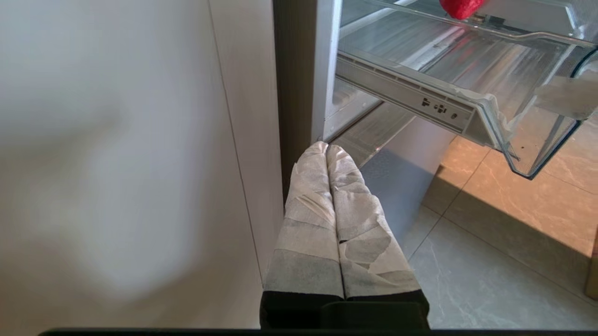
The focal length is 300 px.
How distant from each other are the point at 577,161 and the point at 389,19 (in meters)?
1.700

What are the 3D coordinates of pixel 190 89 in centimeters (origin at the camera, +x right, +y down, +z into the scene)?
(-9.3, -7.0, 25.9)

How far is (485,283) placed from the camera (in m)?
1.172

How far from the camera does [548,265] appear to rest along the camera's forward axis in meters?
1.226

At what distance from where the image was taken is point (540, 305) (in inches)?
44.10

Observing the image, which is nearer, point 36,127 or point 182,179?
point 36,127

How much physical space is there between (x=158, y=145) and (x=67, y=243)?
106 mm

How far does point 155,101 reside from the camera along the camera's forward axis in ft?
0.790

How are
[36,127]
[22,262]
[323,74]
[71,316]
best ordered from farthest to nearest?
[323,74] > [71,316] > [22,262] > [36,127]

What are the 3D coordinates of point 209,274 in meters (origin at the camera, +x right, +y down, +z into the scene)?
(-0.130, 0.147, 0.438)

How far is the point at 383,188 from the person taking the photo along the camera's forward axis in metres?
0.591

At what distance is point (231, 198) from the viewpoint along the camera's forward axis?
0.386 meters

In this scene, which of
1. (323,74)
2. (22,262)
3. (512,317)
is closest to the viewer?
(22,262)

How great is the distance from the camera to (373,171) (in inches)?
19.08

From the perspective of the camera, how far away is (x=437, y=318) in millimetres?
1082

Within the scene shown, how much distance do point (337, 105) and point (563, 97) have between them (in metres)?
0.251

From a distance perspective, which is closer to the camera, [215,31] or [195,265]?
[215,31]

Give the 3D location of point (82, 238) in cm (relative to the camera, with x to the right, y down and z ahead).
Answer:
(-18.1, 5.6, 25.3)

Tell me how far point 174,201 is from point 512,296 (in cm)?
131.8

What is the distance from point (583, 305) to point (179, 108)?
5.057 ft

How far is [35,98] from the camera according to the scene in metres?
0.182

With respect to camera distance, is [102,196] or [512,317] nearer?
[102,196]

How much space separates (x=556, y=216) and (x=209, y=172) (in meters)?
1.665
